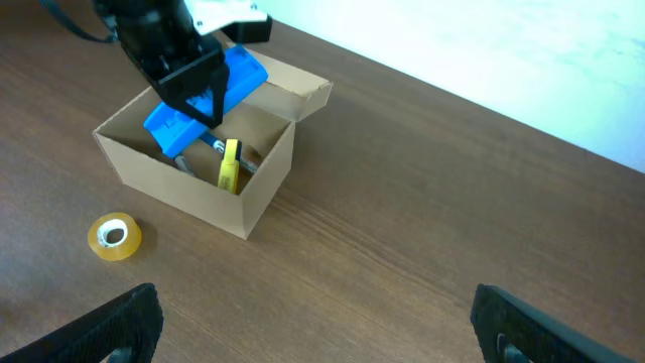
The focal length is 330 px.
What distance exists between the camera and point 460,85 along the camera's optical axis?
2.117 ft

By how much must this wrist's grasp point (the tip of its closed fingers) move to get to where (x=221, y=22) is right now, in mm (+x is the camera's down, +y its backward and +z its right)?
(-175, -195, -87)

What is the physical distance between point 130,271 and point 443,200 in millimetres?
437

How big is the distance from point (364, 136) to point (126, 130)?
35.4 centimetres

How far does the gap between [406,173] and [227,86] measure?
0.316m

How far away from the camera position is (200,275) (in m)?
0.390

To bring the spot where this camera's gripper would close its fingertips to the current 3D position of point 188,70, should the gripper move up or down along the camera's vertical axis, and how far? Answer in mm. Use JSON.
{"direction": "up", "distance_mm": 127}

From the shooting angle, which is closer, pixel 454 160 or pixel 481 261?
pixel 481 261

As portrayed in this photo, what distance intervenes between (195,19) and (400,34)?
46.3cm

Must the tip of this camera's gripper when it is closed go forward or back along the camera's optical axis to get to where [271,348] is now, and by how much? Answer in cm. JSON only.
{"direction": "forward", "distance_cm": 25.9}

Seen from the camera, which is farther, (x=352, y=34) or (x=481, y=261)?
(x=352, y=34)

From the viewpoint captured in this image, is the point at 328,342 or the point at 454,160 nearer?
the point at 328,342

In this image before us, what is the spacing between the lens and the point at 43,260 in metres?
0.376

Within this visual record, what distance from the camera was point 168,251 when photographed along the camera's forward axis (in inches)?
15.80

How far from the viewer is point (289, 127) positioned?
0.415 m

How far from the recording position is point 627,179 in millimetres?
580

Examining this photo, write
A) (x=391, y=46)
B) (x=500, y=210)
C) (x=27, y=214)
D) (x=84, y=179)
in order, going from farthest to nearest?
(x=391, y=46)
(x=500, y=210)
(x=84, y=179)
(x=27, y=214)

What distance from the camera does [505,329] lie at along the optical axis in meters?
0.079

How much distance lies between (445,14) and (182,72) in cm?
49.2

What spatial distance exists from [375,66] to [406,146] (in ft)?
0.731

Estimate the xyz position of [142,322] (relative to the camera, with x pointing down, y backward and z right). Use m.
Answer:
(0.037, -0.085, -0.046)

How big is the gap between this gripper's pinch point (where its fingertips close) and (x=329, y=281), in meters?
0.324

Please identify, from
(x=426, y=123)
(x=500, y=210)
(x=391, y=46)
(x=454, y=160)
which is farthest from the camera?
(x=391, y=46)

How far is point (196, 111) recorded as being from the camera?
32.9cm

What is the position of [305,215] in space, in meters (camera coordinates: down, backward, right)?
(0.049, -0.456, -0.019)

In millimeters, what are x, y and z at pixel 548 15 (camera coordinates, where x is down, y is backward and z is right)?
(-255, -501, 355)

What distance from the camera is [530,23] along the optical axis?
0.520 m
